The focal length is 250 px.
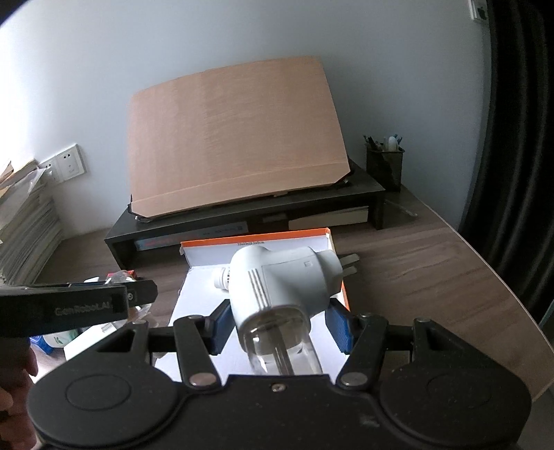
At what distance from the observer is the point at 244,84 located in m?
0.402

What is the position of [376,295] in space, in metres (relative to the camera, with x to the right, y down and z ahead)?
(0.126, 0.068, 0.309)

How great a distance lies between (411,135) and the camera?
0.541 meters

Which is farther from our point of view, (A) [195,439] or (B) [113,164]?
(B) [113,164]

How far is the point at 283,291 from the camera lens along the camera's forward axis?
0.366 feet

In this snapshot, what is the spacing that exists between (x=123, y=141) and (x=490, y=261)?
1029 mm

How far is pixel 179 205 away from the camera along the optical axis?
1.281 ft

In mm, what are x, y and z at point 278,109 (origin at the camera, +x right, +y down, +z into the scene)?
(0, -228, 404)

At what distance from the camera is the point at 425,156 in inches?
22.63

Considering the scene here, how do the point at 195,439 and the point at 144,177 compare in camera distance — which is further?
the point at 144,177

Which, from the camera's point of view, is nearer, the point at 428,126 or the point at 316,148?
the point at 316,148

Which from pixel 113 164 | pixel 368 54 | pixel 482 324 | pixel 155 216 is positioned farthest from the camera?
pixel 113 164

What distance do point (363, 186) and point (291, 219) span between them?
0.429ft

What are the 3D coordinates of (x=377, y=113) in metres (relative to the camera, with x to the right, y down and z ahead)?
(0.227, -0.295, 0.509)

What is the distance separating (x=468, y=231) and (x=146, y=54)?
98.4cm

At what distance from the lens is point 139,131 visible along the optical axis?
1.317 feet

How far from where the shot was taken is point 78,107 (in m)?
0.413

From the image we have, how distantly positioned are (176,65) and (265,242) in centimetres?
41.5

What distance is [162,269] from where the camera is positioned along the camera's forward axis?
1.345ft

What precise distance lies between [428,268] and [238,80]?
0.449 meters

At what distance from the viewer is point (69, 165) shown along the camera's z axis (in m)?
0.480

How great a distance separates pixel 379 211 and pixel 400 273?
118 mm

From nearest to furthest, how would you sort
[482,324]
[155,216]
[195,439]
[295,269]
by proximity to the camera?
[195,439], [295,269], [482,324], [155,216]
